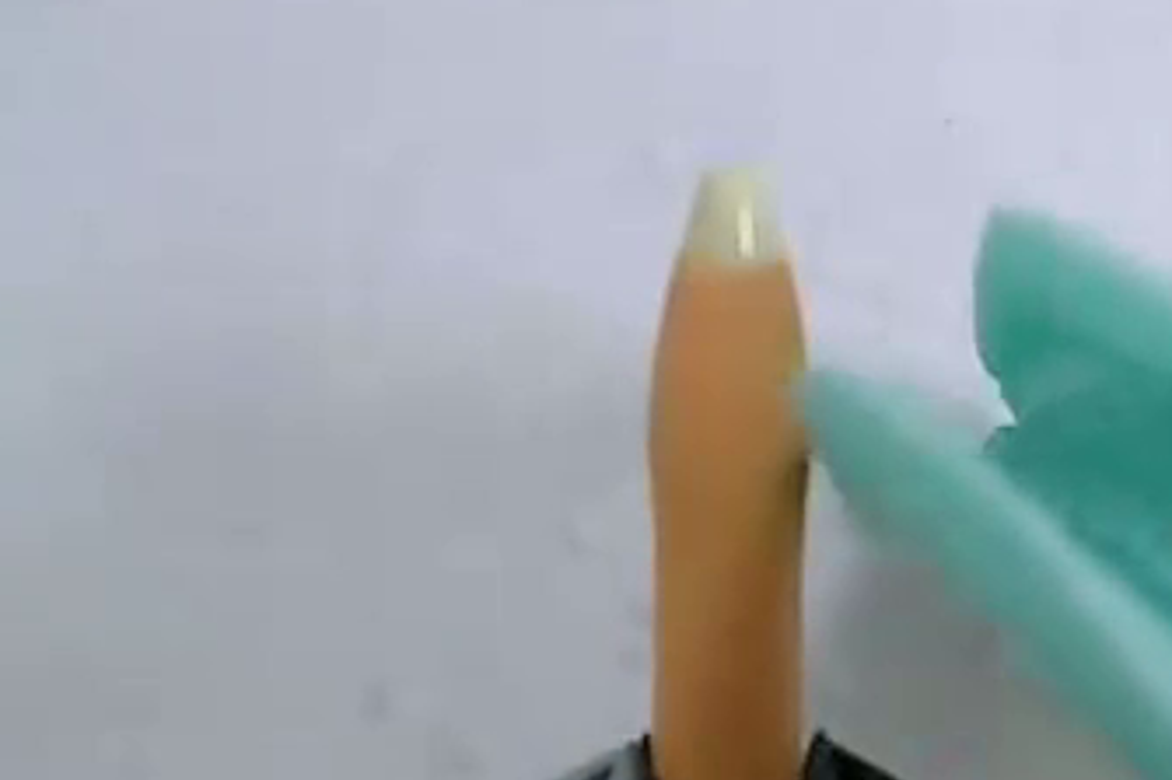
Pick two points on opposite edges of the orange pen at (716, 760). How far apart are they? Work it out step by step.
Real span ~ 1.2 cm
Endpoints: (652, 761), (803, 760)
Apparent span = sqrt((803 - 652)**2 + (761 - 760)**2) = 151 px
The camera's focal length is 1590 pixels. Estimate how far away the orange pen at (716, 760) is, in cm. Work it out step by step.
Distance from the camera = focal length * real span / apparent span = 1590 * 1.2 / 151 = 12.6 cm
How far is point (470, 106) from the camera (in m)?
0.251
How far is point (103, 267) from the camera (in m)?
0.256
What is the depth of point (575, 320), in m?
0.254
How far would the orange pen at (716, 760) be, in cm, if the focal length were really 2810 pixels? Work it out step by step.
Distance from the camera = focal length * real span / apparent span = 2810 * 1.2 / 151 = 22.3 cm
